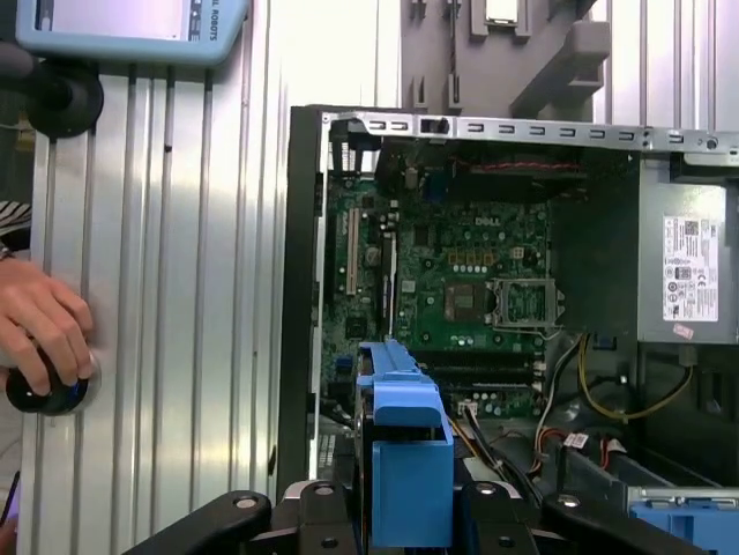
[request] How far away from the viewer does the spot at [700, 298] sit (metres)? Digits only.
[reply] 0.337
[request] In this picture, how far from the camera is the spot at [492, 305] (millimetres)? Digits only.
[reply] 473
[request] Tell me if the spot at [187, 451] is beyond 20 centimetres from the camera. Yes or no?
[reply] Yes
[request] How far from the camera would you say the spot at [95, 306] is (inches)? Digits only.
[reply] 18.7
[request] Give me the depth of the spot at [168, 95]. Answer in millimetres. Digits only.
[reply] 486
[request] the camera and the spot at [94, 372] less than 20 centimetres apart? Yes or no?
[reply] No
